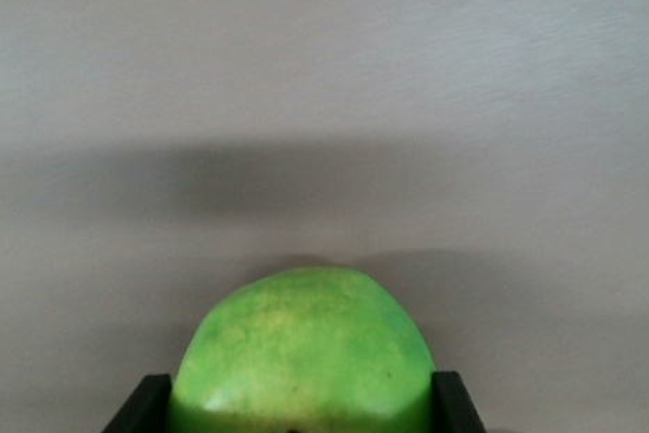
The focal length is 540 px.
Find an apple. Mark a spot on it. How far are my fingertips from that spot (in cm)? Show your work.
Where the fingertips would meet: pixel (302, 390), depth ≈ 16.4 cm
Apple: pixel (298, 411), depth ≈ 12.1 cm
Forward = object depth - fingertip depth = 12.1 - 16.4 = -4.3 cm
Right of the fingertips ≈ 0.2 cm
Down from the fingertips ≈ -1.1 cm
Distance = √(forward² + right² + down²) = √((-4.3)² + 0.2² + (-1.1)²) = 4.4 cm
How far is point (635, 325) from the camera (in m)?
0.198
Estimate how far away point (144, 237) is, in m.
0.212
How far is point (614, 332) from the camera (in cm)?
19.9
